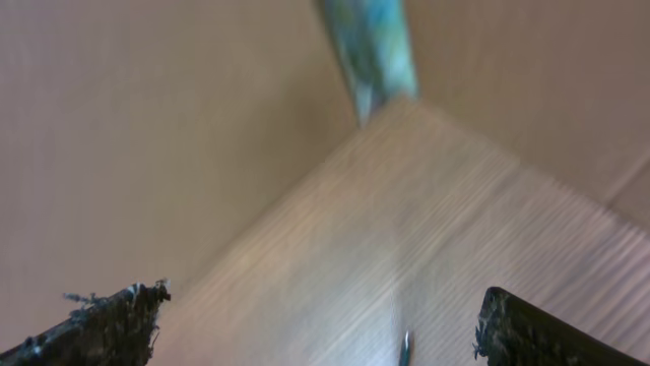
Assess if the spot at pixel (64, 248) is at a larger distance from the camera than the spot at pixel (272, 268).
Nope.
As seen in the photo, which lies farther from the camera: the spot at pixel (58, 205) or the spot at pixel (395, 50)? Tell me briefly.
It's the spot at pixel (395, 50).
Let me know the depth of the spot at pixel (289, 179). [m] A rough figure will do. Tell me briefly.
It's roughly 0.38 metres from the lens.
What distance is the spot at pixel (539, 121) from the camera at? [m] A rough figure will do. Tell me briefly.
Approximately 0.27 metres.
